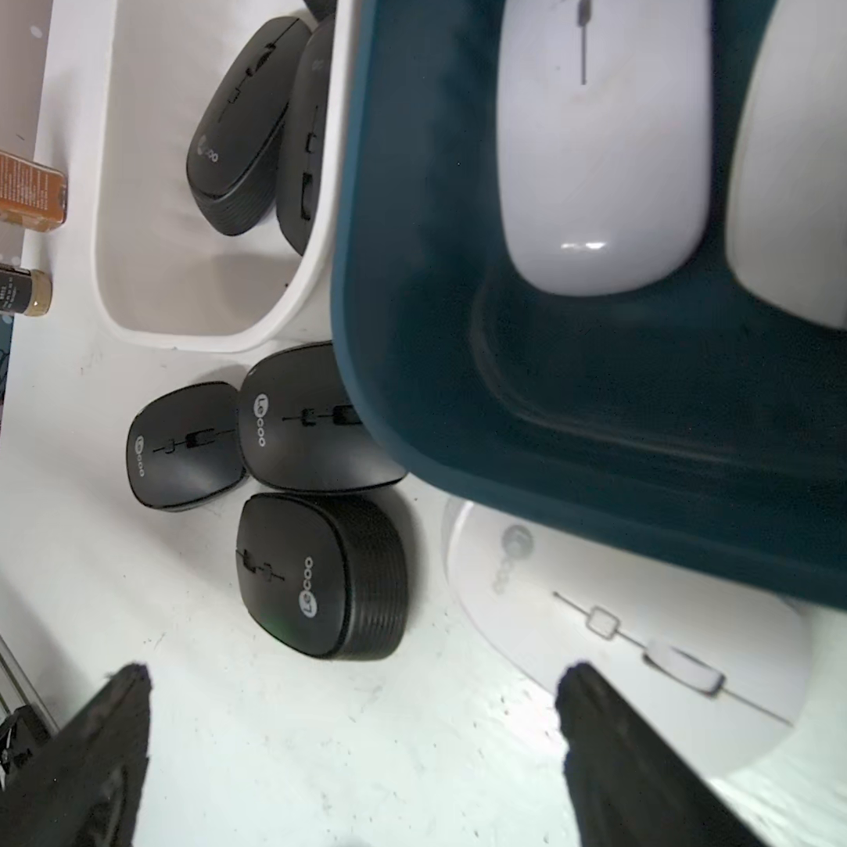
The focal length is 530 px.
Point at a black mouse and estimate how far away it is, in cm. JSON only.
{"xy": [310, 447], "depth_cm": 20.8}
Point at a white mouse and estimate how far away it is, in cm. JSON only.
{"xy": [603, 79], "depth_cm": 14.3}
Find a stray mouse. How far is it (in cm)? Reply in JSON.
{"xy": [697, 643], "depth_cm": 12.7}
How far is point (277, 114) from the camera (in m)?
0.235
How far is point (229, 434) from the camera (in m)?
0.258
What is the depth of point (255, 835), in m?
0.258
